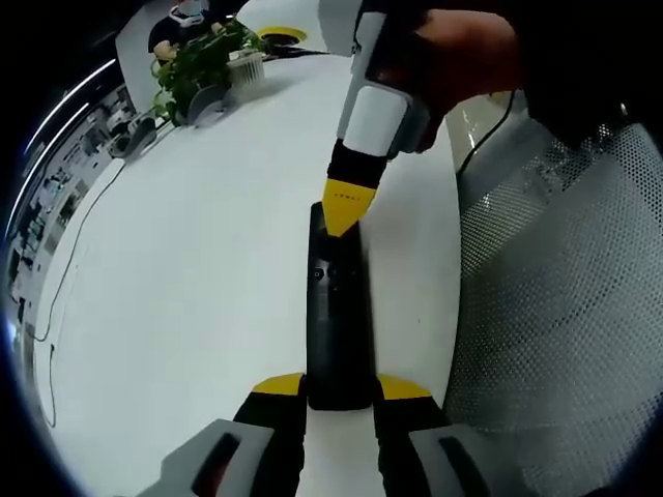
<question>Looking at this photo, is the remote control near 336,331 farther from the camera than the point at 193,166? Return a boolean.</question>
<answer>false</answer>
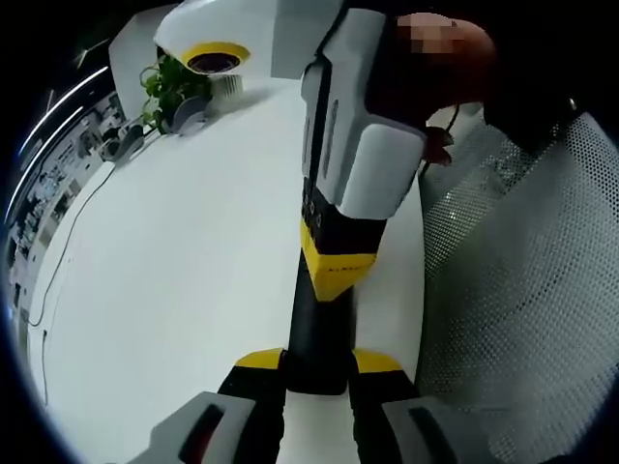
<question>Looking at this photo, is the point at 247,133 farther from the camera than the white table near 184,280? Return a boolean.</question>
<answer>true</answer>
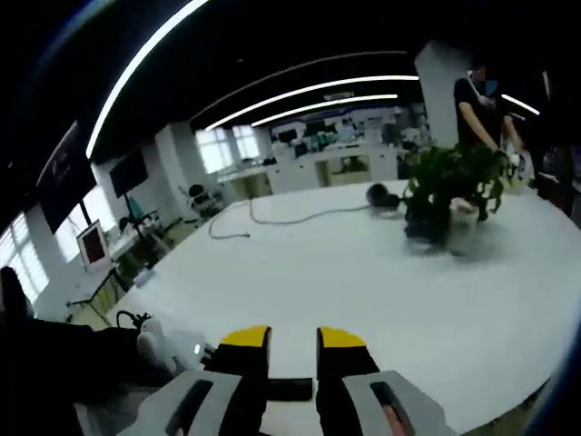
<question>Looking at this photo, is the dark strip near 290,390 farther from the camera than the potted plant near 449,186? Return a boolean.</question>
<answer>false</answer>
